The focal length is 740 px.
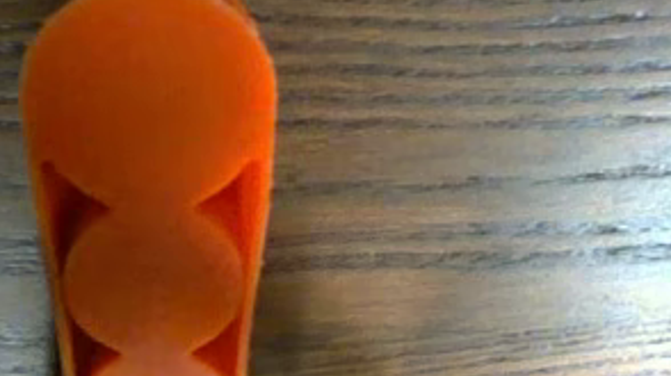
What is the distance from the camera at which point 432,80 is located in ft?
0.262

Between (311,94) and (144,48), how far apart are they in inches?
1.18

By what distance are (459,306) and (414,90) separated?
3.0cm

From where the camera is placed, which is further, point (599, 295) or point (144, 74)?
point (599, 295)

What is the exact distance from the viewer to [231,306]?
0.201 ft

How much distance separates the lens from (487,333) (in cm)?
9.7

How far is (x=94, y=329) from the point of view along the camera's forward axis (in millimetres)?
60

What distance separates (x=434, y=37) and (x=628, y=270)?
4.1 centimetres

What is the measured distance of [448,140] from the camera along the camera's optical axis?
84 millimetres

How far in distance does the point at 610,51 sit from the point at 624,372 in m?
0.046

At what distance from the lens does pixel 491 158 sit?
0.086 m

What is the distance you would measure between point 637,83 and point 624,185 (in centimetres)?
1.3

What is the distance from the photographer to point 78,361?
6.3 cm

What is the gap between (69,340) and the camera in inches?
2.42

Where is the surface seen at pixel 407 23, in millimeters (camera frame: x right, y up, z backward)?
(7, 17, -77)

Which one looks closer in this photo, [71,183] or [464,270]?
[71,183]

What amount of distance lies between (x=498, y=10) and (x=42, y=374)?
2.67 inches

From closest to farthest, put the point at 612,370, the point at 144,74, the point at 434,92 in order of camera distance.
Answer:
the point at 144,74 → the point at 434,92 → the point at 612,370

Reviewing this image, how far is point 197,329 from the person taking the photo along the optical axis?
0.062 meters

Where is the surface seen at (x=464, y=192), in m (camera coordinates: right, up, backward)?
(0.014, -0.001, -0.087)

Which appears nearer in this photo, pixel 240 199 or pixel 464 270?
pixel 240 199

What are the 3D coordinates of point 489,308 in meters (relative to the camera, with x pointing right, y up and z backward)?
(0.019, -0.015, -0.095)

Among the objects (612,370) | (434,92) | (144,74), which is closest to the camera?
(144,74)
